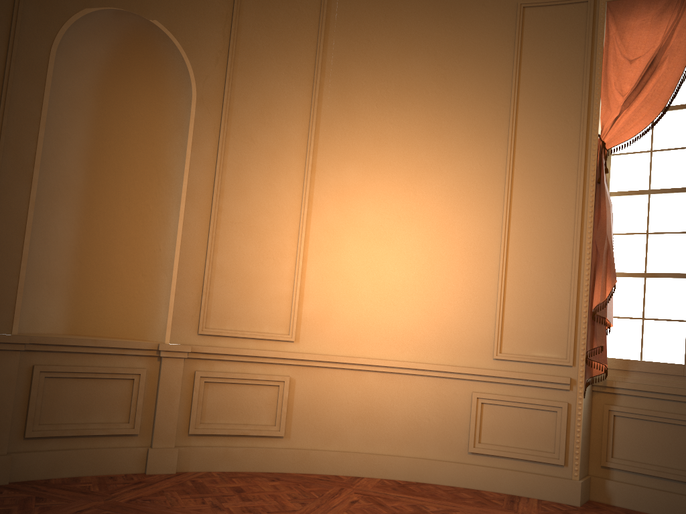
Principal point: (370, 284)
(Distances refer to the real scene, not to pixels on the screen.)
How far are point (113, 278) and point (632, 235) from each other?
387cm

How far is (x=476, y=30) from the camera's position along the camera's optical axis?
15.6ft

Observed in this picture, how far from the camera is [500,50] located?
15.4ft

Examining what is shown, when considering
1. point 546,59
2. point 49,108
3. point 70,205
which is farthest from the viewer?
point 546,59

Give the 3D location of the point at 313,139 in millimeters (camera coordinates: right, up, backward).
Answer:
(-443, 1122, -4598)

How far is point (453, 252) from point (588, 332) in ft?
3.78

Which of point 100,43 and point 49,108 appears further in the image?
point 100,43

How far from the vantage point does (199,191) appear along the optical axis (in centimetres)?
431

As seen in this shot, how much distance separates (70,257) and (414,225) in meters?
2.53

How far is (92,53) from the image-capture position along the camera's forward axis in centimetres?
426

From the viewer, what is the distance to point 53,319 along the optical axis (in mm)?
4147

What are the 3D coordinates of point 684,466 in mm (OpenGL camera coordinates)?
(2151, -1247, -4071)

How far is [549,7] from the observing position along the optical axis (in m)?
4.64

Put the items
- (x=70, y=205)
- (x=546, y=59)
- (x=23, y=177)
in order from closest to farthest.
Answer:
(x=23, y=177) < (x=70, y=205) < (x=546, y=59)

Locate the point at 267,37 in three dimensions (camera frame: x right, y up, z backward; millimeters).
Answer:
(-789, 1900, -4561)

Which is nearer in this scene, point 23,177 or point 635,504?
point 23,177

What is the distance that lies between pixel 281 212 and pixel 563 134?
222cm

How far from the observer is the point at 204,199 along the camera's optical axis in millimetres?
4327

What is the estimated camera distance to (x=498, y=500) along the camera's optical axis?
414 cm

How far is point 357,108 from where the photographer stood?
4.70 meters

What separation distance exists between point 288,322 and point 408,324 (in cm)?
92

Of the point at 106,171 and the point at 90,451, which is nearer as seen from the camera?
the point at 90,451

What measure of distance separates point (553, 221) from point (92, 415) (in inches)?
139
